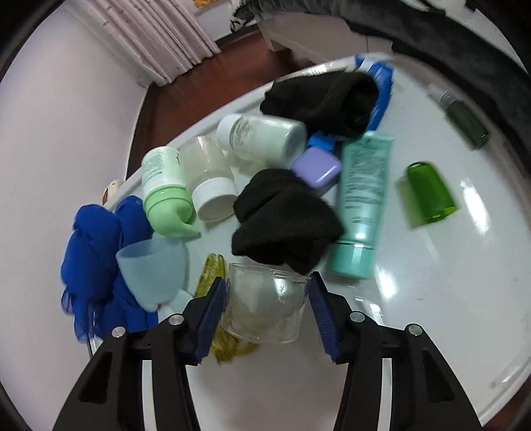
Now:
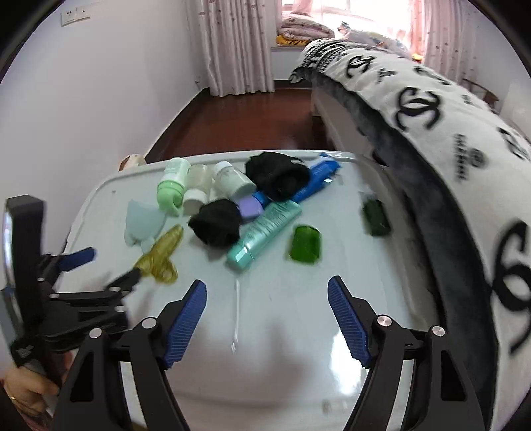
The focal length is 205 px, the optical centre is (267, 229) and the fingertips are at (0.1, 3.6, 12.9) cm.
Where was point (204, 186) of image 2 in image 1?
[219, 168]
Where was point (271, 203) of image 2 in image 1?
[346, 146]
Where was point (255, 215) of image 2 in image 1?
[334, 177]
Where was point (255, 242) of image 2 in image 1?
[370, 223]
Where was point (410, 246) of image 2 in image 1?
[508, 150]
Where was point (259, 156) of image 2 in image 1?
[275, 88]
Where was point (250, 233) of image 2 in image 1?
[353, 213]
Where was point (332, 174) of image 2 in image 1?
[391, 78]
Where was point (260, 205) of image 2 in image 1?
[332, 156]
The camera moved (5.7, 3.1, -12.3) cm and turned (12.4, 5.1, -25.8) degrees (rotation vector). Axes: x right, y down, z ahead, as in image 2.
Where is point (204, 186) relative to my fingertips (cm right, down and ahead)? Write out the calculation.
Match in image 1: (219, 168)
Lens distortion: too large to triangulate
Estimated depth ≈ 27.3 cm
Right of the camera ≈ -8.8 cm
Down from the camera ≈ -6.0 cm
Offset = (right, down, depth) - fingertips = (-8.8, -6.0, 27.3) - (0.1, 3.6, 12.9) = (-8.9, -9.6, 14.4) cm
Between the fingers? no
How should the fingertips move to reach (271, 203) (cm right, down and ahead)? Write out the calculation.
Match in image 1: (346, 146)
Lens distortion: too large to triangulate
Estimated depth ≈ 27.5 cm
Right of the camera = (x - centre x) * depth / focal length = (271 - 267) * 27.5 / 205 = 0.5 cm
Down from the camera = (y - centre y) * depth / focal length = (203 - 229) * 27.5 / 205 = -3.5 cm
Offset = (right, down, depth) - fingertips = (0.5, -3.5, 27.5) - (0.1, 3.6, 12.9) = (0.4, -7.1, 14.6) cm
Between the fingers? no
